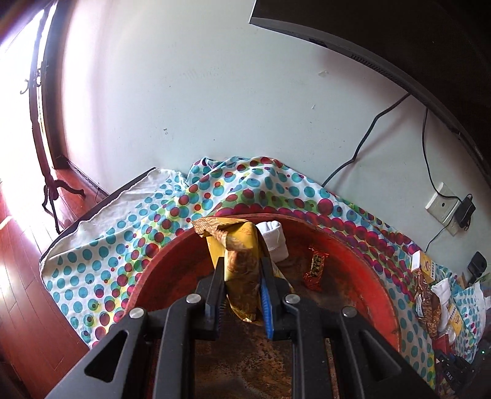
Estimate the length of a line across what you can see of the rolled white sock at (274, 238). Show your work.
Real size ≈ 5.1 cm
Opposite edges: (267, 221), (284, 259)
Size in the image = √((284 − 267)² + (259 − 221)²) = 42 px
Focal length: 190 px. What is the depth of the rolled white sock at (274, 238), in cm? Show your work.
Depth = focal length × real size ÷ size in the image = 190 × 5.1 ÷ 42 = 23.1 cm
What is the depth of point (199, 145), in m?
0.483
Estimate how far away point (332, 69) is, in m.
0.257
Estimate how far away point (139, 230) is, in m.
0.362
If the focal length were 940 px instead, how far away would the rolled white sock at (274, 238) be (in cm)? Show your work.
Depth = focal length × real size ÷ size in the image = 940 × 5.1 ÷ 42 = 114.1 cm
